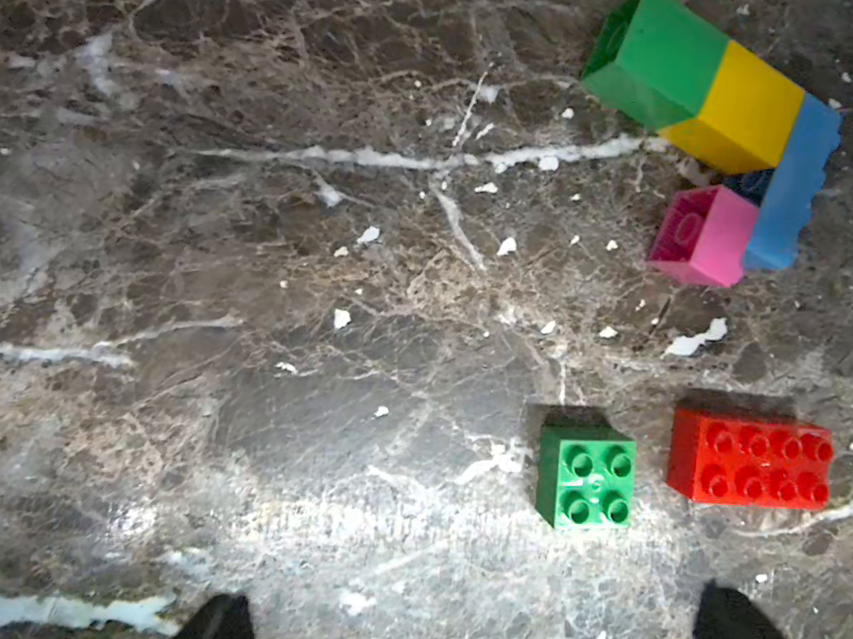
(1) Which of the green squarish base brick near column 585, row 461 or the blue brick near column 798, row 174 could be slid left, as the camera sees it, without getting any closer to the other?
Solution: the green squarish base brick
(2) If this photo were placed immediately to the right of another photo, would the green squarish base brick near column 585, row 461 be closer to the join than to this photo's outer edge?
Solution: no
